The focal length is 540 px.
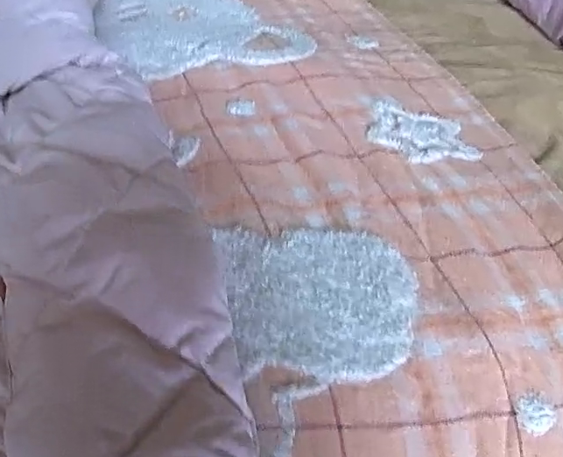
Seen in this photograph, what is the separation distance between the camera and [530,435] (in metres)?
0.188

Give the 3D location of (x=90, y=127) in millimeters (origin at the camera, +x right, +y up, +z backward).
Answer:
(-98, 56, -270)

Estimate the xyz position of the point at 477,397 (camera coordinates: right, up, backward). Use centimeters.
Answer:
(8.1, -6.1, -19.7)

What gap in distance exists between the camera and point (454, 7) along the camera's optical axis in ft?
1.597

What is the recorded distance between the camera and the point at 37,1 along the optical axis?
0.371 meters

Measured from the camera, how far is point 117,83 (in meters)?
0.320

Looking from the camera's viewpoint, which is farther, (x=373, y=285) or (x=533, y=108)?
(x=533, y=108)

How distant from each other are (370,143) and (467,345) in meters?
0.137

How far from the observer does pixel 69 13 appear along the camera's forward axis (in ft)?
1.196

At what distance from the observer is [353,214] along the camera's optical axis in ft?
0.874

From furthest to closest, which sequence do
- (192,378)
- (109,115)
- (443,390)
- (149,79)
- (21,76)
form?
(149,79), (21,76), (109,115), (443,390), (192,378)

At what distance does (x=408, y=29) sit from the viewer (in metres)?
0.438

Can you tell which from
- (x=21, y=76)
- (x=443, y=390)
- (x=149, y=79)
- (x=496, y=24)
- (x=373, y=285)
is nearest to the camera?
(x=443, y=390)

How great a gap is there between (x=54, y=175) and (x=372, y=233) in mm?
155

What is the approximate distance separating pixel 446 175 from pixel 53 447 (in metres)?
0.240

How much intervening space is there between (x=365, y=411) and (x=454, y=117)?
8.54 inches

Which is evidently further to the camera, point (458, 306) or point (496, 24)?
point (496, 24)

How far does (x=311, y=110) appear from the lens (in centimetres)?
33.3

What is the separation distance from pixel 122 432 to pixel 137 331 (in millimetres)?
39

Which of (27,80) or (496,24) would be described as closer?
(27,80)

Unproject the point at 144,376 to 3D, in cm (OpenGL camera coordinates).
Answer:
(-4.4, -4.8, -16.8)

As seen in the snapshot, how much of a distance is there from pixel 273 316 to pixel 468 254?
10.2cm

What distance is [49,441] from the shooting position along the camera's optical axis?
0.152 meters
